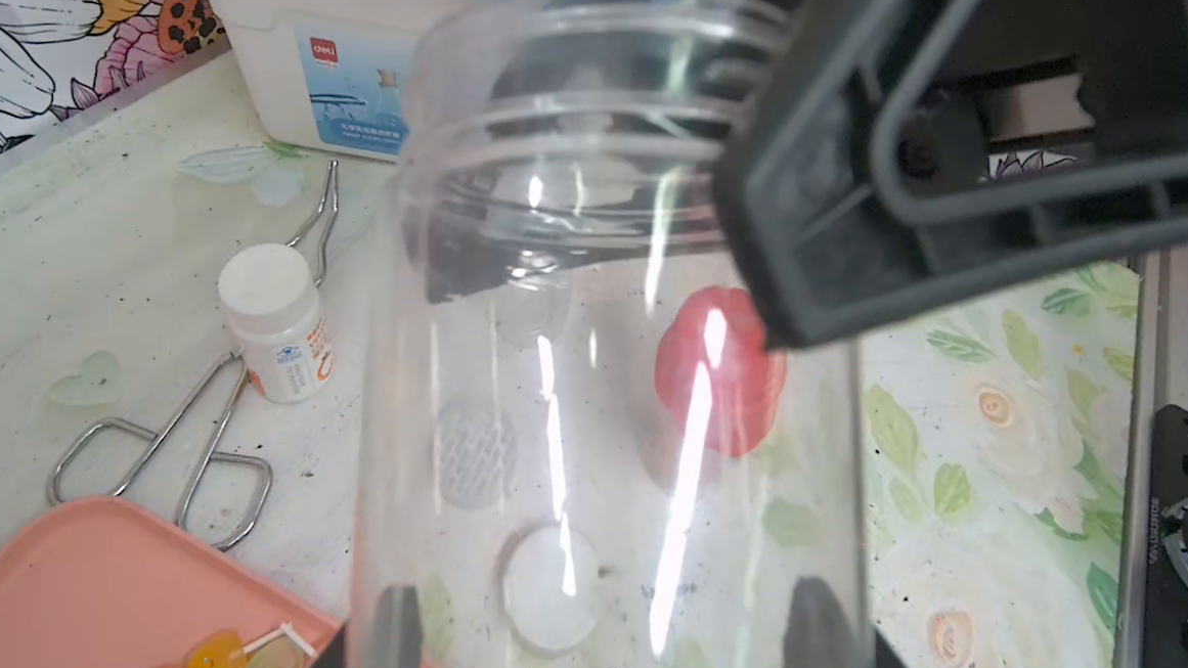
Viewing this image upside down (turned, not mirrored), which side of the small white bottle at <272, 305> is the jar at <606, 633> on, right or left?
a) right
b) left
b) left
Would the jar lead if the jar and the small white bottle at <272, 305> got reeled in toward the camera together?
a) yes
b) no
a) yes
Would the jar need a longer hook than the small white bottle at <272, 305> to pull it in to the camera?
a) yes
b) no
b) no
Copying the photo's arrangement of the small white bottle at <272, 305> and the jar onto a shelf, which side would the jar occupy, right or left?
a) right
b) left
a) right
